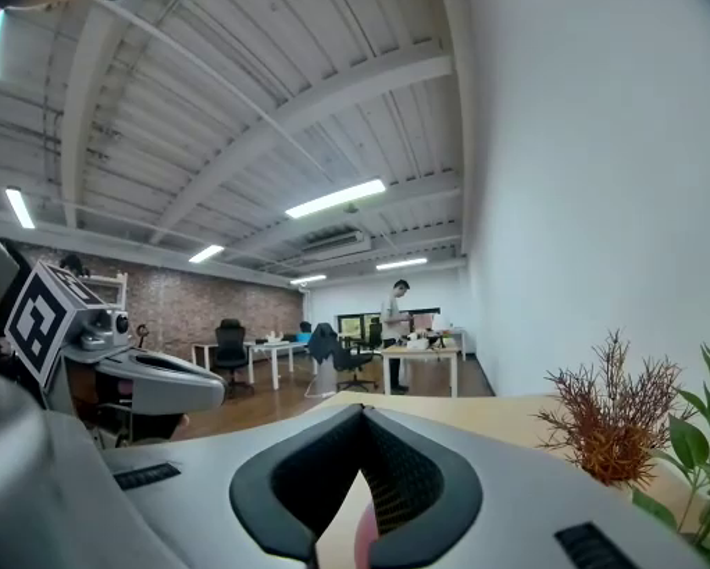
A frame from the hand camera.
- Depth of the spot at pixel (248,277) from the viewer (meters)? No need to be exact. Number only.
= 6.19
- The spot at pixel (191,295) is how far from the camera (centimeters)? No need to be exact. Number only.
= 512
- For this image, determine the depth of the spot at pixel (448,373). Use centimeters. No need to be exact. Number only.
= 359
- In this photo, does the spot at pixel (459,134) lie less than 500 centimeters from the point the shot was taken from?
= Yes.
